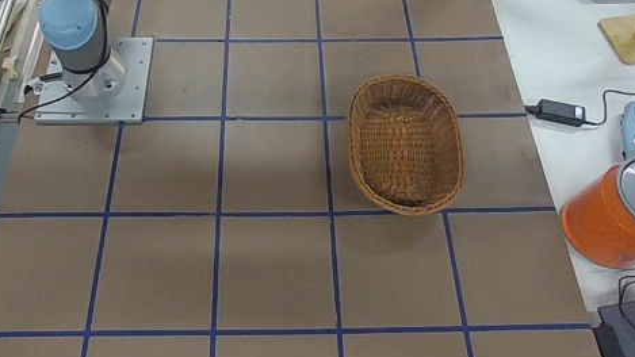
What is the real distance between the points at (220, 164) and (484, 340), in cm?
63.7
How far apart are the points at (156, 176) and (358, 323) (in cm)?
52.9
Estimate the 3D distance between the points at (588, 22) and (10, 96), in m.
2.21
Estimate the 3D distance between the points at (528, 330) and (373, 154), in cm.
45.4
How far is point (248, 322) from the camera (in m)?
0.95
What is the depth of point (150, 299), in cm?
97.8
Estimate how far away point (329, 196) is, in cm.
108.3
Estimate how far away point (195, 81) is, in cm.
123.6
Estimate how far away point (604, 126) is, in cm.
125.7
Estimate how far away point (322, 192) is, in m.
1.09
